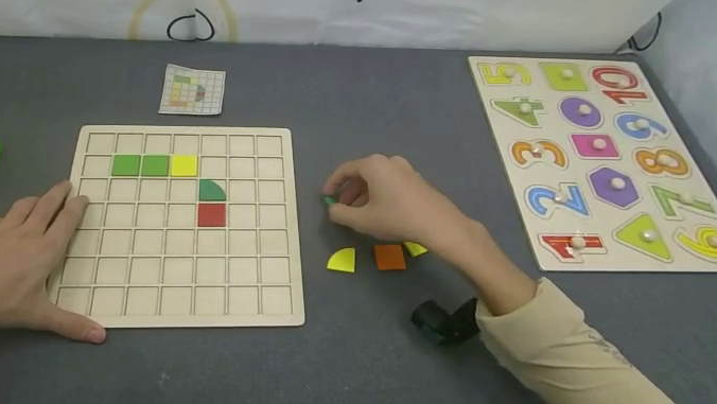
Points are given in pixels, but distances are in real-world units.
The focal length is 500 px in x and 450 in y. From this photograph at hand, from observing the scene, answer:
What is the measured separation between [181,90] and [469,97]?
339 mm

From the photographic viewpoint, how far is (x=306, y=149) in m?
0.523

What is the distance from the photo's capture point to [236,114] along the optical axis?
1.731ft

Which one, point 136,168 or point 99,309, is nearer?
point 99,309

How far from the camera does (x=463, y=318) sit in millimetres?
426

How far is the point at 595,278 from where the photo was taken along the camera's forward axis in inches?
21.39

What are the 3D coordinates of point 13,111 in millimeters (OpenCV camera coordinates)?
(-366, -104, 464)

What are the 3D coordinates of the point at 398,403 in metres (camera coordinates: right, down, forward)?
(0.028, 0.179, 0.447)

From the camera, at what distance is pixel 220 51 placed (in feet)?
1.857

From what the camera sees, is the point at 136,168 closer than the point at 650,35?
Yes

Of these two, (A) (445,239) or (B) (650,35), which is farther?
(B) (650,35)

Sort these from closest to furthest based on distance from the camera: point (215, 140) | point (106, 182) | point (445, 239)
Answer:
point (445, 239)
point (106, 182)
point (215, 140)

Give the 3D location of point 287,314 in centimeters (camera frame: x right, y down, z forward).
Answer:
(-6.3, 10.8, 44.7)

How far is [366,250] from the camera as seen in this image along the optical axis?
0.495 meters

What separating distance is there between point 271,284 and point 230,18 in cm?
34.2

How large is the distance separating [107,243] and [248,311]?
14.5 cm

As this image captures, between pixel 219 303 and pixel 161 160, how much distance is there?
0.168 m

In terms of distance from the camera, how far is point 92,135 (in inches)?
18.52

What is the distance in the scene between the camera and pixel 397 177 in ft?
1.364

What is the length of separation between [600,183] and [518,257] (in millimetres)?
142

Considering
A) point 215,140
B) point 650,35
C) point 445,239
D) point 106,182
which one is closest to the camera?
point 445,239

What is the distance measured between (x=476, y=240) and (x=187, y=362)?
25.2 cm

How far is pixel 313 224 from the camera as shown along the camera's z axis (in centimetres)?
49.0
